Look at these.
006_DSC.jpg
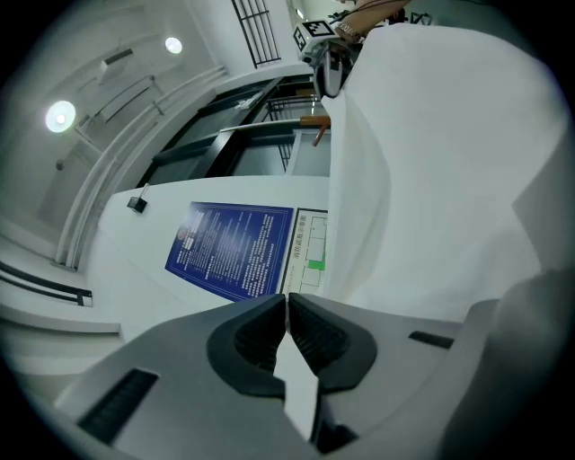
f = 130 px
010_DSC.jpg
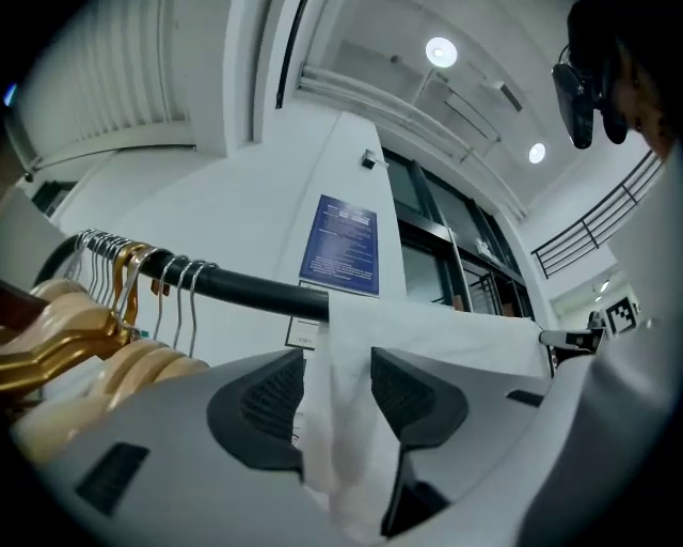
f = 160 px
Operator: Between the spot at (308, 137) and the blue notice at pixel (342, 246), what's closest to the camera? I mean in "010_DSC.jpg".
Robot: the blue notice at pixel (342, 246)
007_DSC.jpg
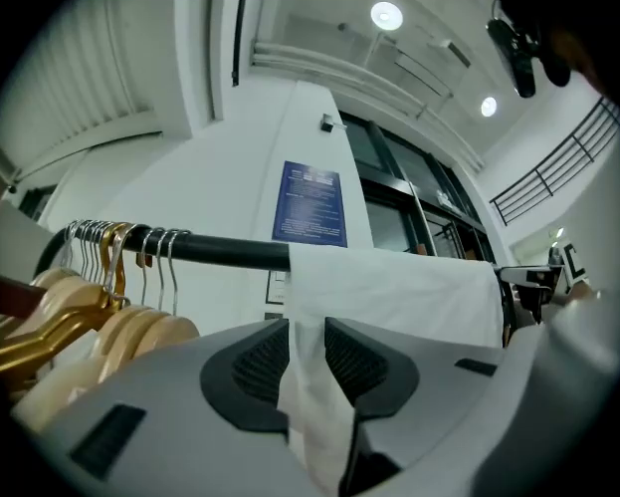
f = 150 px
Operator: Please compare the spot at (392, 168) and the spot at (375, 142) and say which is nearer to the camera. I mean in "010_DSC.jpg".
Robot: the spot at (375, 142)
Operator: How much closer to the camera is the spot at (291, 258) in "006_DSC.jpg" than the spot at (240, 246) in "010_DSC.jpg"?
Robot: 6.2 inches
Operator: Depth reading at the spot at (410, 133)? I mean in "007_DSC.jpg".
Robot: roughly 90.6 inches
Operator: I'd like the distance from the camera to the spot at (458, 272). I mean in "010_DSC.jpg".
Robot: roughly 52.3 inches
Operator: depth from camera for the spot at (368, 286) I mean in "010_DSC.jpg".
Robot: roughly 23.4 inches
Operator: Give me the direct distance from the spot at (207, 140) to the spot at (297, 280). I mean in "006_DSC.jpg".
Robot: roughly 72.8 inches
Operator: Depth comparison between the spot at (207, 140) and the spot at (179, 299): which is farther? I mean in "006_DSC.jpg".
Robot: the spot at (207, 140)
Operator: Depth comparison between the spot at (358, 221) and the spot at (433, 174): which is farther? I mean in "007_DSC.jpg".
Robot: the spot at (433, 174)
